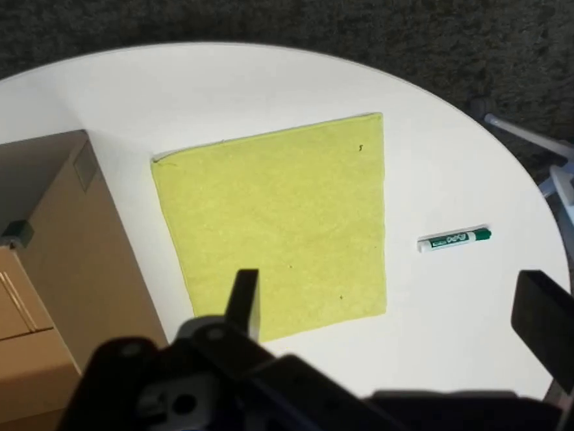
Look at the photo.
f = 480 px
Prompt: Can you measure the spot at pixel [376, 125] to the spot at pixel [78, 169]? Report lengths in centimetres.
Response: 38

Prompt: Check whether the distance from the camera to the spot at pixel [566, 76] is below 90 centimetres.
Response: Nope.

Prompt: Could you estimate how far the marker seen at [454, 239] is from the camera? Report lengths in centimetres.
Response: 75

Prompt: Work out how far the spot at pixel [78, 169] is from the camera's viewpoint. Report lengths in centimetres.
Response: 54

